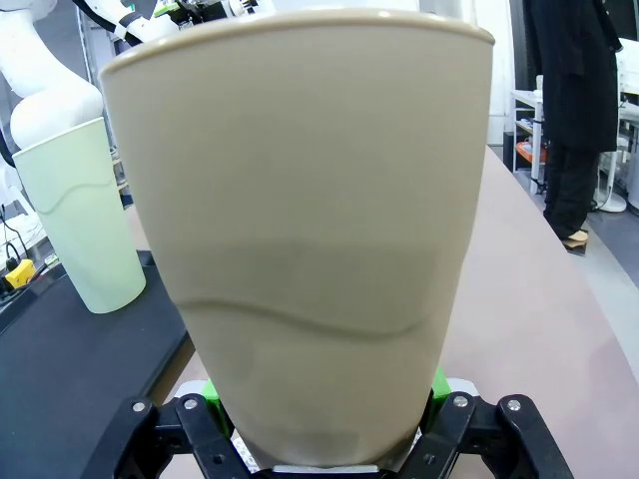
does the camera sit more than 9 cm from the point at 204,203 Nope.
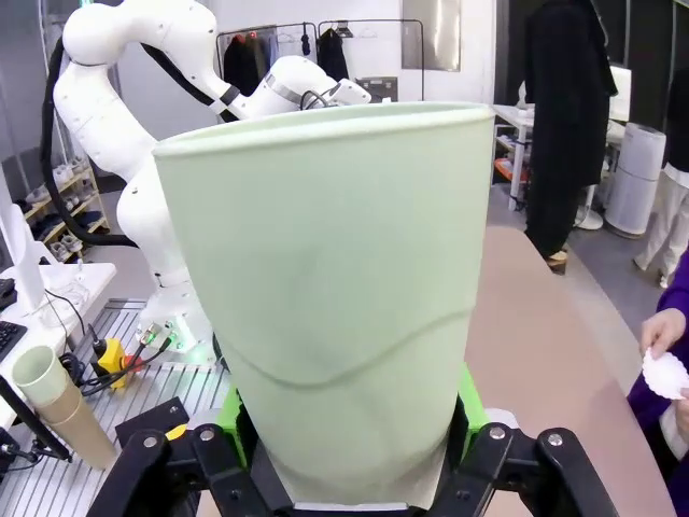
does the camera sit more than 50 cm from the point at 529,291 Yep.
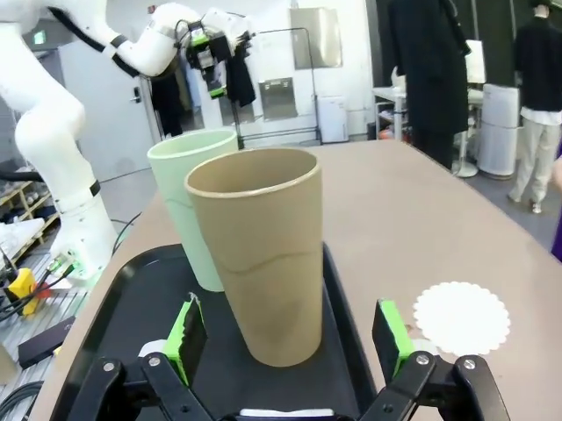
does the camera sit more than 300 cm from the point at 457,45 Nope.
